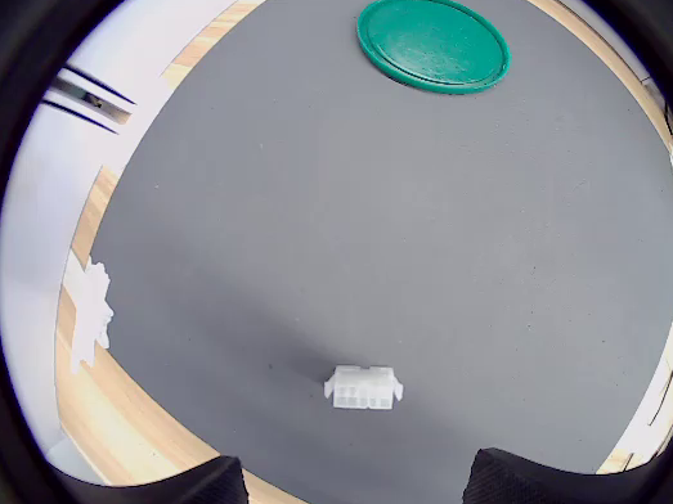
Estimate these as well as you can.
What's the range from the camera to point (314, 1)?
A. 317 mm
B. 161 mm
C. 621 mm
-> B
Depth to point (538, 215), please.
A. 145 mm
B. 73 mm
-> A
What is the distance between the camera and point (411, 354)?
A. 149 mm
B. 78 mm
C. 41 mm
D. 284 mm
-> A
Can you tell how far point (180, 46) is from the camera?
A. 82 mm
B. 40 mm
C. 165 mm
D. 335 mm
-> C
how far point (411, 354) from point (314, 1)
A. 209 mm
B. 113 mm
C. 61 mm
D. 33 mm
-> A
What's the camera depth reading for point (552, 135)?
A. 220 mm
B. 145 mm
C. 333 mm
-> B
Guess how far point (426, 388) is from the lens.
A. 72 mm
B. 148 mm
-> B
